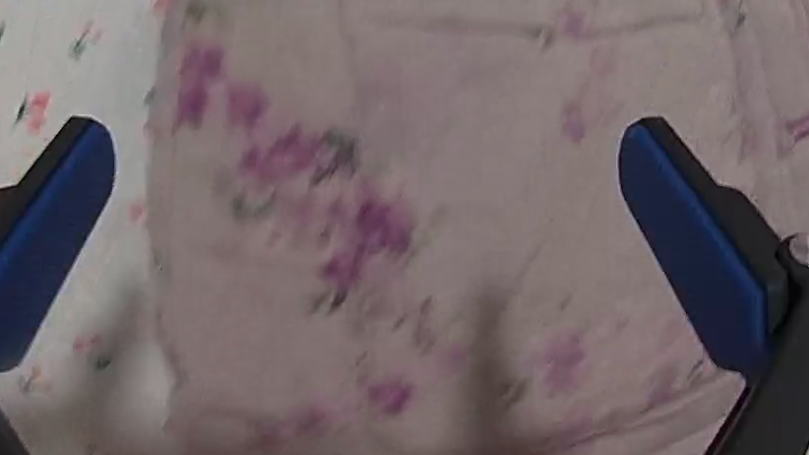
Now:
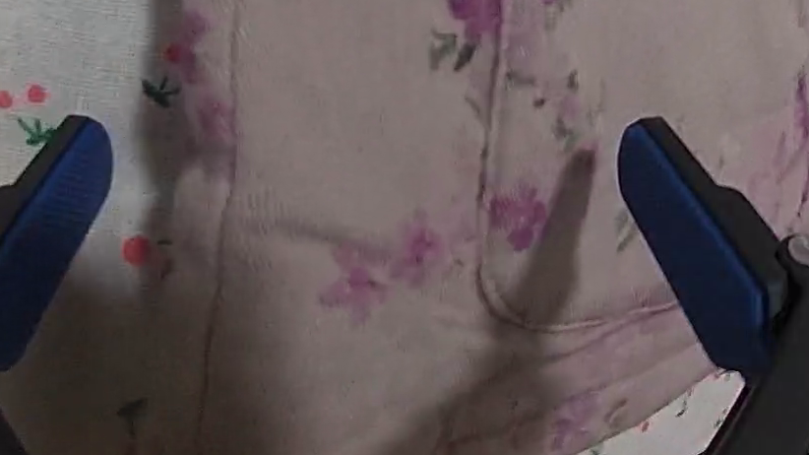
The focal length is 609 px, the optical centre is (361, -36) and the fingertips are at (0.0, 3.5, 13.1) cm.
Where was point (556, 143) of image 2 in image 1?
[416, 348]
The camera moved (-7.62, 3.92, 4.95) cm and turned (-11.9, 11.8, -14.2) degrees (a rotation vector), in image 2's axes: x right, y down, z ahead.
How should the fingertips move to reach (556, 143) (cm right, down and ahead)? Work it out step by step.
In image 1: (416, 348)
Lens distortion: large, but it mostly cancels out here
With the camera's turn undone = (416, 348) rotated by (11.9, -11.8, 14.2) degrees = (218, 182)
Parallax in x = 218 - 556 = -338 px
Pixels from centre = 218 - 361 = -143 px
Depth = (focal length * move right - pixels from centre * move ahead) / parallax = (609 * (-7.62) - (-143) * 4.95) / (-338) = (-4640.58 - (-707.85)) / (-338) = -3932.73 / (-338) = 11.6 cm
Right of the camera ~ 4.0 cm
Down from the camera ~ 3.7 cm
From the fingertips = (right, down, depth) - fingertips = (4.0, 3.7, 11.6) - (0.0, 3.5, 13.1) = (4.0, 0.2, -1.5) cm
Would the fingertips close on that exact spot? maybe
